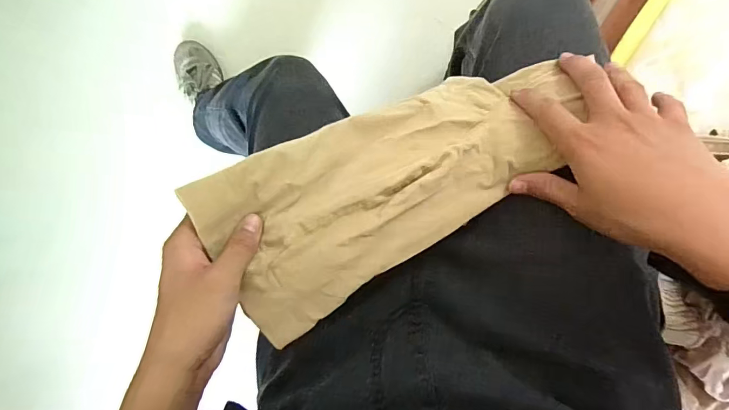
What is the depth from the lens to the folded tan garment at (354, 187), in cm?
32.9
